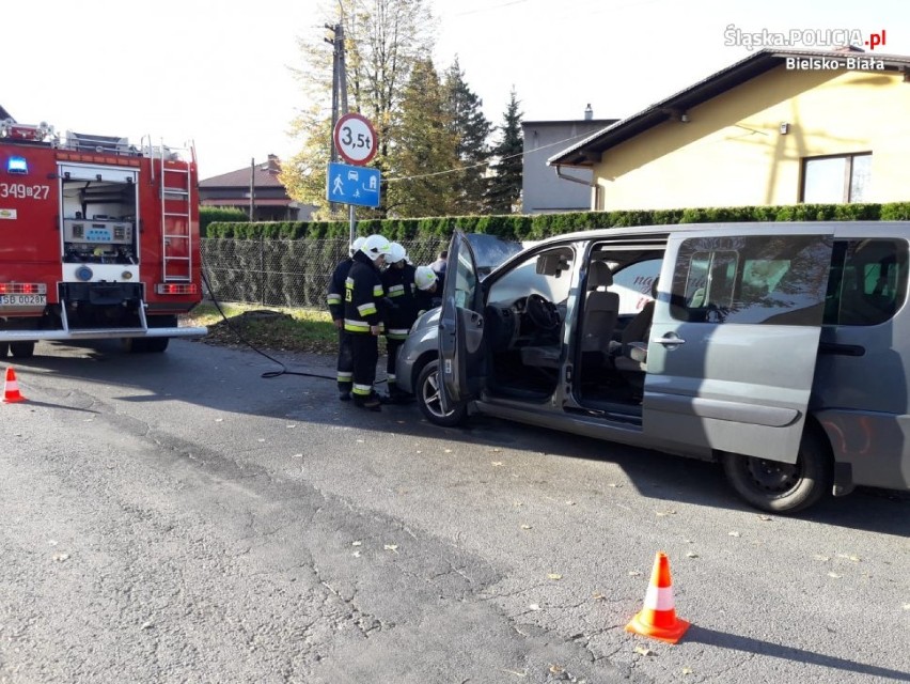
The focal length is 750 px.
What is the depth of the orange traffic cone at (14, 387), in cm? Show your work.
Edge pixels: (8, 367), (20, 402)
Actual size ≈ 38.7 cm
Size in pixels = sqrt((20 - 8)^2 + (402 - 367)^2) = 37 px
Depth = focal length * actual size / size in pixels = 750 * 38.7 / 37 = 784.5 cm
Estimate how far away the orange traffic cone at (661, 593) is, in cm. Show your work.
Edge pixels: (664, 552), (631, 632)
Actual size ≈ 37.8 cm
Size in pixels = sqrt((664 - 631)^2 + (632 - 552)^2) = 87 px
Depth = focal length * actual size / size in pixels = 750 * 37.8 / 87 = 325.9 cm
